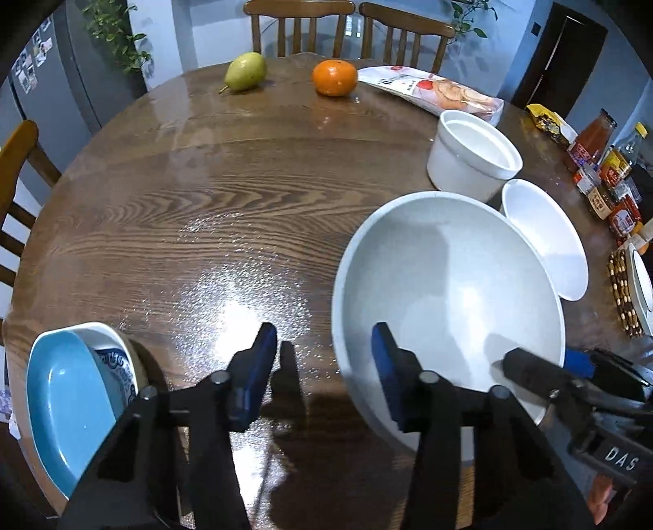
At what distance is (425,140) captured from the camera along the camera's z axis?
25.0 centimetres

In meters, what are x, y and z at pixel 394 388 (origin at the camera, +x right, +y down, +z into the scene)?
(0.023, 0.042, 0.077)

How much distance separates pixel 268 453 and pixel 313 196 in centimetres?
18.3

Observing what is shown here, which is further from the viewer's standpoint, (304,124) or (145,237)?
(304,124)

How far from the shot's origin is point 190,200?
18.4 cm

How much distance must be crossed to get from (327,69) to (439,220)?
0.25 meters

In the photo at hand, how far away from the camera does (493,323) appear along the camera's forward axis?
137mm

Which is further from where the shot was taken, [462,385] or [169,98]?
[169,98]

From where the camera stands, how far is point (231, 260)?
163mm

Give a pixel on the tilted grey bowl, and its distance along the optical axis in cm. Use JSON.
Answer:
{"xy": [449, 285], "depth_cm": 15.5}

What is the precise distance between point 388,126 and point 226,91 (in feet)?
0.80

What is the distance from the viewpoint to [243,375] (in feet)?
0.26

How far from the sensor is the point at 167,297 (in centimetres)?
14.6

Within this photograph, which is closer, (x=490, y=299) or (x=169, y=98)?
(x=490, y=299)

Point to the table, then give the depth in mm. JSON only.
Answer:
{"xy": [203, 203], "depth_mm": 183}

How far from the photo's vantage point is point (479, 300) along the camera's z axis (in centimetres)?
14.7

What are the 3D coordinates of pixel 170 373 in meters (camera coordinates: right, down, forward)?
(-0.099, 0.067, 0.124)

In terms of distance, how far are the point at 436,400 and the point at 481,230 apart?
0.380 feet

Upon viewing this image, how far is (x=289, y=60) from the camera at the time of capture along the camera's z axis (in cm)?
35.7
